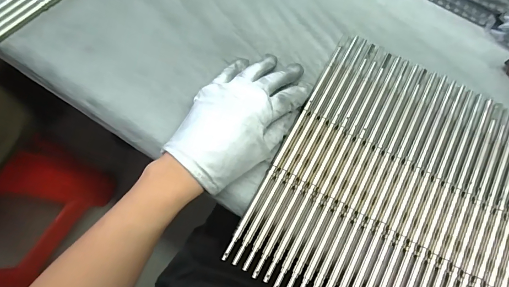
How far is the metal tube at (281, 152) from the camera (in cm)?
32.6
